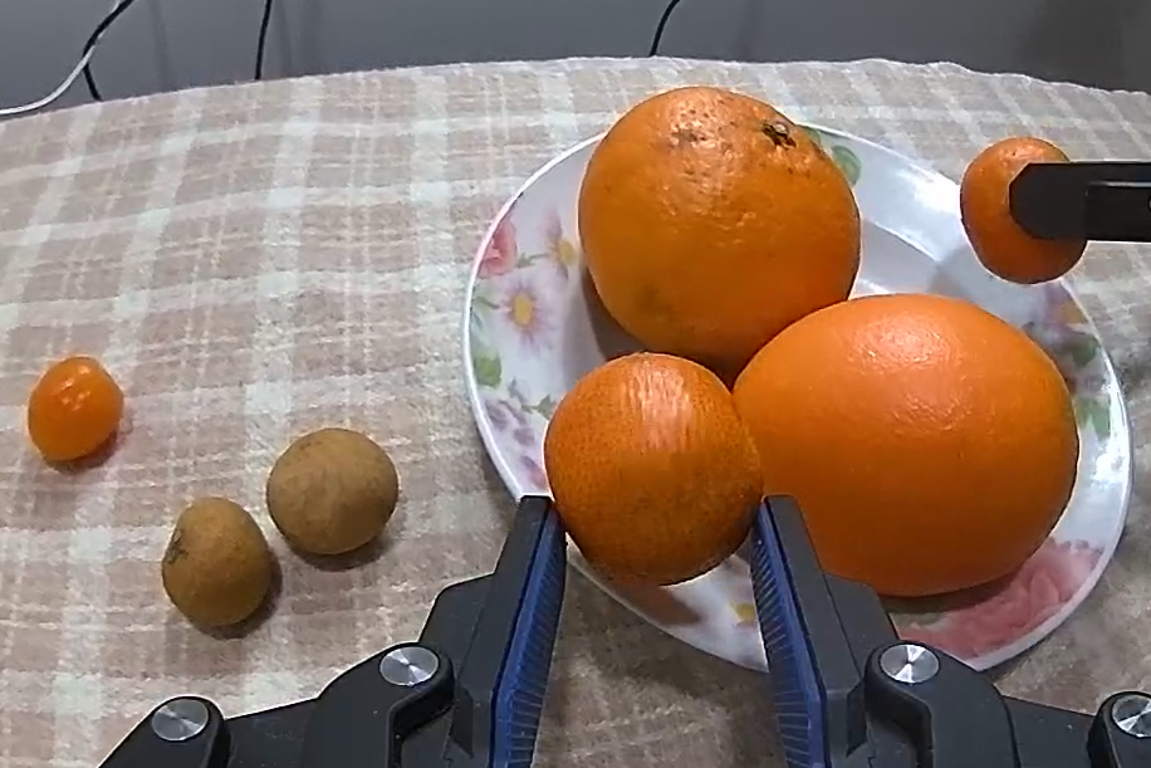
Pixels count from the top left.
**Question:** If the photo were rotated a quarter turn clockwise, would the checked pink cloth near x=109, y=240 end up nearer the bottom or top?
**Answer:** Top.

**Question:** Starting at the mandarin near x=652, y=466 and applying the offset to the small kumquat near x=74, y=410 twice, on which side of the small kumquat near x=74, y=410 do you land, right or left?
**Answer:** Left.

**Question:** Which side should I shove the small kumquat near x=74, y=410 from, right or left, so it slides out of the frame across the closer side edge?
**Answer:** Right.

